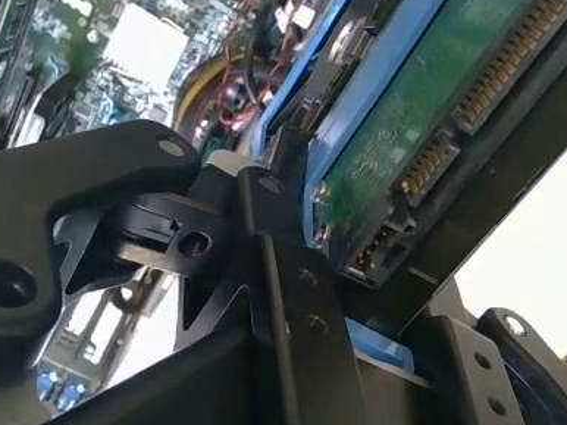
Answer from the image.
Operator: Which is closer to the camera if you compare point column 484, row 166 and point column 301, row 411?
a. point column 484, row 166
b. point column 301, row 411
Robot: b
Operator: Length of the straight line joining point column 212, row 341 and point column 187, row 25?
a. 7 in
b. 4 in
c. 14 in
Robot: c
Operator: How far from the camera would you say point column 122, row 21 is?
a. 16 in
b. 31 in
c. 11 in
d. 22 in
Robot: a
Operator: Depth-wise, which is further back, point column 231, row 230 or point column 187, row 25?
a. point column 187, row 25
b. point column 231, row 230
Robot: a
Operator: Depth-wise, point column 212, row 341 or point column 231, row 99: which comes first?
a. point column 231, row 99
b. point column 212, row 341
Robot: b
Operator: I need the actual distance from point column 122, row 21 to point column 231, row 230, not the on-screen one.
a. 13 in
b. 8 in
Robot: a
